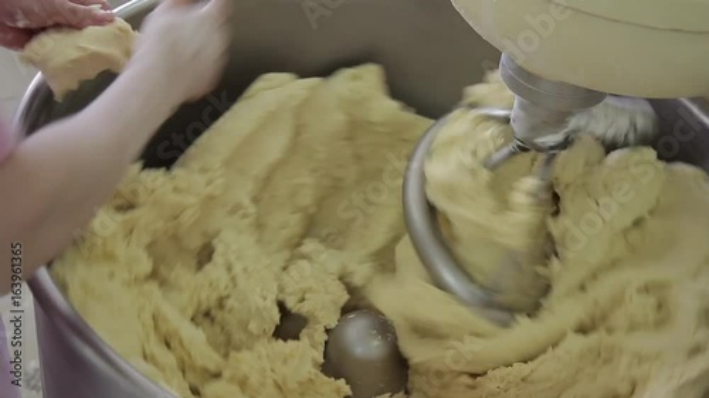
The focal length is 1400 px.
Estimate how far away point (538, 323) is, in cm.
179.5
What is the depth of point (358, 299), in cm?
200.9
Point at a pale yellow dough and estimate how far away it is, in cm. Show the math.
Pixel: (80, 54)
Opposite edges: (23, 61), (135, 38)
Span in pixels = √((135 − 23)² + (61 − 38)²) = 114 px
Actual span ≈ 14.0 cm
Depth = focal length × actual span ÷ span in pixels = 1400 × 14.0 ÷ 114 = 171.9 cm
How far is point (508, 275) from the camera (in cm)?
181.5
